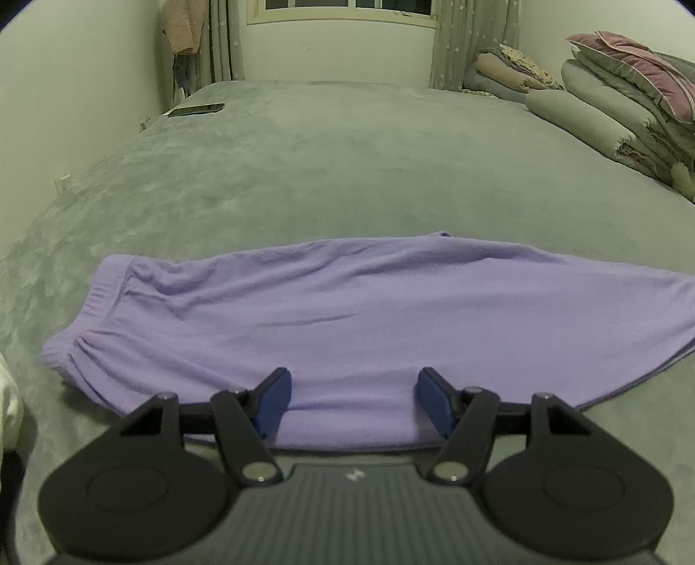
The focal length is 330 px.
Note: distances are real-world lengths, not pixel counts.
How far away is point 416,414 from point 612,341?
6.72 inches

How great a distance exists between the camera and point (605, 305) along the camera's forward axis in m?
0.212

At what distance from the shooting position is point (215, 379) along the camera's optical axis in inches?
5.96

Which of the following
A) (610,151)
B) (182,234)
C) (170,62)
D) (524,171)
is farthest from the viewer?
(170,62)

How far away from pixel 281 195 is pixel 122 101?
6.098 ft

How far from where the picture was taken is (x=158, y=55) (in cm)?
147.7

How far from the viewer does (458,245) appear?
9.34 inches

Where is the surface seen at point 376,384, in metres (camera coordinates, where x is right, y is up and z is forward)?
(0.011, -0.044, 0.162)

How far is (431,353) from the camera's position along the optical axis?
0.178 m

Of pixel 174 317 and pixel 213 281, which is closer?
pixel 174 317

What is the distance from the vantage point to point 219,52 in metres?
1.592

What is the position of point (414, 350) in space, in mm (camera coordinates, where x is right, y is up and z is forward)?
(33, -29, 179)

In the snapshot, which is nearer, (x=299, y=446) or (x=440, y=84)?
(x=299, y=446)

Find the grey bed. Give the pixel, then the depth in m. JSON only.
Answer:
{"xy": [326, 165], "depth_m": 0.385}

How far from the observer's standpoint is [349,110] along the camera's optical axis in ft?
2.196

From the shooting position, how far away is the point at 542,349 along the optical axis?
0.593ft

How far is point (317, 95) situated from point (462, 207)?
2.574ft

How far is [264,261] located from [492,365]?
0.542 feet
